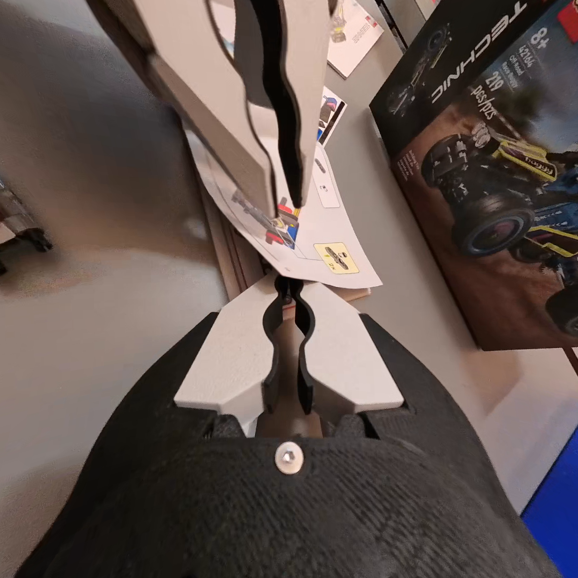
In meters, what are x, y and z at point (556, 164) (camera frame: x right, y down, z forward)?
(0.159, -0.074, 0.144)

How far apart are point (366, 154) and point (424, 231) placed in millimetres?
89

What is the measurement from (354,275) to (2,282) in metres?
0.177

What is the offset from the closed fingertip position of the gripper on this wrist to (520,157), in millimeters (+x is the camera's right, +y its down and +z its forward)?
(149, -70, 3)

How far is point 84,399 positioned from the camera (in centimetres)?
10.4

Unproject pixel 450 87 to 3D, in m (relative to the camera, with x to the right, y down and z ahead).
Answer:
(0.119, -0.148, 0.178)

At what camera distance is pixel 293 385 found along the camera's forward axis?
0.140 m

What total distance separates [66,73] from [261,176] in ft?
0.471

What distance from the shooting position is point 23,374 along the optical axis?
9.8 centimetres

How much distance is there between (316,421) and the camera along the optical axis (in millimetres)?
140

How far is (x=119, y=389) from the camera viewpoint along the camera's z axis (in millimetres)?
109

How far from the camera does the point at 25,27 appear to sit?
135 mm

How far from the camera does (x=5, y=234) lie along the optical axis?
0.090 metres

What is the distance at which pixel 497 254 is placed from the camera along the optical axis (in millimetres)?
180

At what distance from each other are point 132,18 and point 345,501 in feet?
0.398

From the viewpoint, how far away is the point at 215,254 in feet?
0.469

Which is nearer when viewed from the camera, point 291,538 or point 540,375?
point 291,538

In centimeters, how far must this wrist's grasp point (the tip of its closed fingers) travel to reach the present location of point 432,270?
14.5

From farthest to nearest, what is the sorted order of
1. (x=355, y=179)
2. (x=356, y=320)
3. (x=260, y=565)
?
(x=355, y=179), (x=356, y=320), (x=260, y=565)

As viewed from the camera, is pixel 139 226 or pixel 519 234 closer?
pixel 139 226

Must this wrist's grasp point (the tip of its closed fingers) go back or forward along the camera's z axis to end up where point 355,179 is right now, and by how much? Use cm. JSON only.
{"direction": "forward", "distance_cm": 5.9}

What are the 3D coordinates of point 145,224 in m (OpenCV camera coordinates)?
(-0.079, -0.035, 0.133)

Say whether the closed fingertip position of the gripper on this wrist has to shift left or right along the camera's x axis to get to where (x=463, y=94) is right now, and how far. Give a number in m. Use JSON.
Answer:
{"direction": "right", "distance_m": 0.124}

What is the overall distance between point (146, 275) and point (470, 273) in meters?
0.235

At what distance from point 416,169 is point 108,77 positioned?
0.232m

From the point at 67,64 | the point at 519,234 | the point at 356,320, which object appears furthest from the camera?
the point at 519,234

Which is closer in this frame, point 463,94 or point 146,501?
point 146,501
